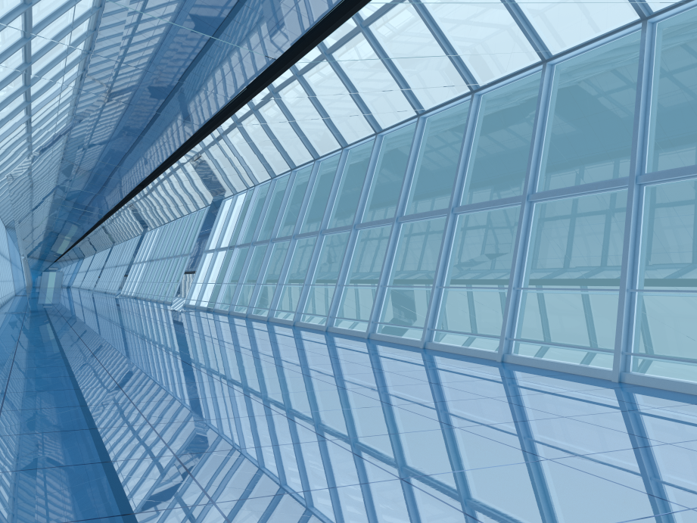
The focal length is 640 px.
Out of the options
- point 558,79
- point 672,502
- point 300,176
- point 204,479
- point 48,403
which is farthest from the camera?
point 558,79

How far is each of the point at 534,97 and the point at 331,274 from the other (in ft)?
80.1

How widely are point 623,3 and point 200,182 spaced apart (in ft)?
49.5

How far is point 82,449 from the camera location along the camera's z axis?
4464 mm

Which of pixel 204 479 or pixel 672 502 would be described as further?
pixel 204 479

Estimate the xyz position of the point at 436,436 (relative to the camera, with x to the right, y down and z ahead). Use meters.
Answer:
(0.60, 1.13, 4.93)

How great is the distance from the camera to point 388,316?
3758cm

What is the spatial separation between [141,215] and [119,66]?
73.0 ft

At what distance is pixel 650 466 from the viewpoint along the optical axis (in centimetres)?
420

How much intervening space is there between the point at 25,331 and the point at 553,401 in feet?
37.8

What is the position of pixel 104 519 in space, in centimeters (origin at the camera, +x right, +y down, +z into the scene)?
(-107, 108, 325)

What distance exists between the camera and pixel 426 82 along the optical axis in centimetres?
1019

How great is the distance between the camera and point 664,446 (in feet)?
15.4

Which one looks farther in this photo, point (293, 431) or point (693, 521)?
point (293, 431)

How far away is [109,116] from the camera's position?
11.5m

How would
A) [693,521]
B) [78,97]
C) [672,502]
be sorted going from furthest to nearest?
[78,97] > [672,502] > [693,521]

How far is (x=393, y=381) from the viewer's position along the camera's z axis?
7.52 m

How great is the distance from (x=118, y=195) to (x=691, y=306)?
46.4m

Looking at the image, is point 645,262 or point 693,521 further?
point 645,262

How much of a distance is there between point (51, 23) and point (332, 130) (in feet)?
23.2

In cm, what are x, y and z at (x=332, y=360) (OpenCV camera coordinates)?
(-21, 125, 936)

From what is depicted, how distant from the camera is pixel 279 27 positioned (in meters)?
6.51

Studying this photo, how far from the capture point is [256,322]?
1800 centimetres
